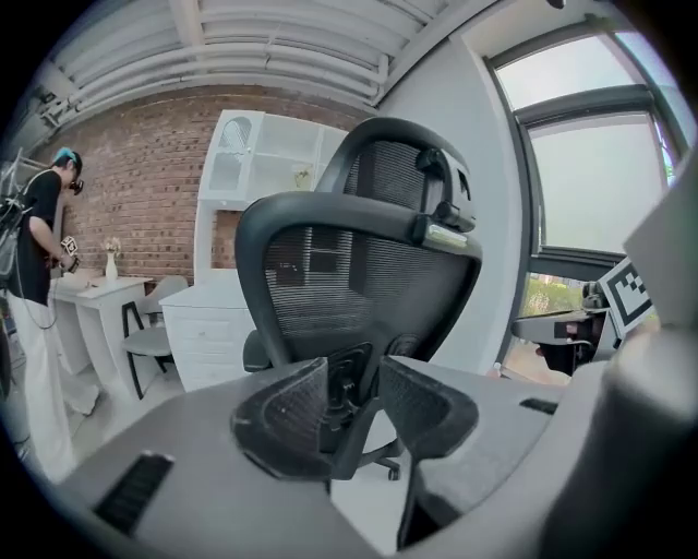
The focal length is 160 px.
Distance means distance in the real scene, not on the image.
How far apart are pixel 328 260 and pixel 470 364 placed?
79.0 cm

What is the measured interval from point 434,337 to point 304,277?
1.292 feet

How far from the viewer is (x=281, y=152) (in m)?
0.894

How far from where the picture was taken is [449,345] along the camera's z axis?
70.8cm

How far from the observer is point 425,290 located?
32.4 centimetres

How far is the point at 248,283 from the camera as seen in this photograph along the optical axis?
0.179m

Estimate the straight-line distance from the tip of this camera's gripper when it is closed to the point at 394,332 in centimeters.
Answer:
23.8

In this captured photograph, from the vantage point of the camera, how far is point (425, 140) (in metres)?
0.190

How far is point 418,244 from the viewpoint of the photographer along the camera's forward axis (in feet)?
0.674

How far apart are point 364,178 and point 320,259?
0.138 metres

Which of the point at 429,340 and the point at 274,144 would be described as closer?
the point at 429,340

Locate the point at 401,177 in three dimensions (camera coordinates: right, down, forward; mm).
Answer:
(80, -155, 229)

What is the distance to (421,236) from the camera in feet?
0.635

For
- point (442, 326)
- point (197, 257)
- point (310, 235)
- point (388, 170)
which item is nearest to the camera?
point (310, 235)

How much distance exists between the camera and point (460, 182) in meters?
0.187

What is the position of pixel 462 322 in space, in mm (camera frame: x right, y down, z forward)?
(520, 214, 664)

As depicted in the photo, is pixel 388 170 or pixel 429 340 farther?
pixel 429 340

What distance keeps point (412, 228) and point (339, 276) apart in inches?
4.70

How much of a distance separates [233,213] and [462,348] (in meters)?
1.661

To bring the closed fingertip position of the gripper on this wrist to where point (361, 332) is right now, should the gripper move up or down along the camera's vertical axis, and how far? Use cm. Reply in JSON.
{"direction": "down", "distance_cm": 4.6}

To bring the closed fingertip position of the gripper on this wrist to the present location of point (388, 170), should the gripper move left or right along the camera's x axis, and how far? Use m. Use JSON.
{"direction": "right", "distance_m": 0.050}

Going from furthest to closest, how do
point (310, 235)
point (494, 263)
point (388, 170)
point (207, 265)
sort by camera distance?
point (207, 265) → point (494, 263) → point (388, 170) → point (310, 235)

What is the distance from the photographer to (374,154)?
0.689ft

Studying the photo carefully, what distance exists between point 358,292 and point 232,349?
69.9 centimetres

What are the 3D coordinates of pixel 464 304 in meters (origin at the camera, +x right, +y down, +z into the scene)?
(0.299, 0.073, 0.383)

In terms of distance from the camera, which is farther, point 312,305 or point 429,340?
point 429,340

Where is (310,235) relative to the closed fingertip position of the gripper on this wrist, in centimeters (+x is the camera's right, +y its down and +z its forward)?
(-5.6, -10.3, 8.1)
